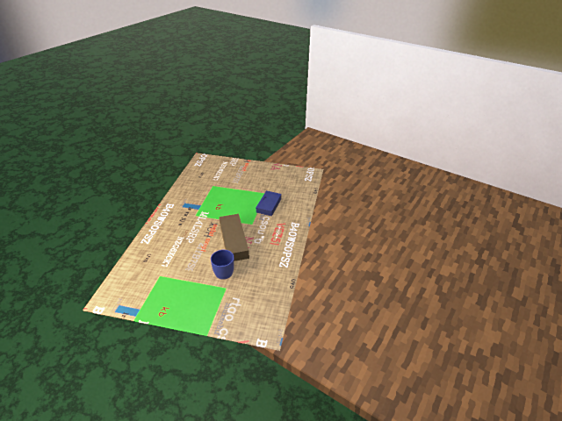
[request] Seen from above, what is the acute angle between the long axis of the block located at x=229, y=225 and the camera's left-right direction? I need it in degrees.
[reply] 75
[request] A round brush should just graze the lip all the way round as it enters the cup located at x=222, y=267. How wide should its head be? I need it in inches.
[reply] 2.0
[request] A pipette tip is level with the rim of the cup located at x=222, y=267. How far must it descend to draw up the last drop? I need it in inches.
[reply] 1.9
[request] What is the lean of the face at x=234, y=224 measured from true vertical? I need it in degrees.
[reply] 90
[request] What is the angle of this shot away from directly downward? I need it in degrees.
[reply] 50
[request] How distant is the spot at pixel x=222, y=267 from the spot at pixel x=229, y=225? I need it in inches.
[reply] 6.3
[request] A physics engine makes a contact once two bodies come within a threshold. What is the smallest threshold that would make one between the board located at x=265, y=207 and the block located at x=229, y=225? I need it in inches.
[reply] 2.3
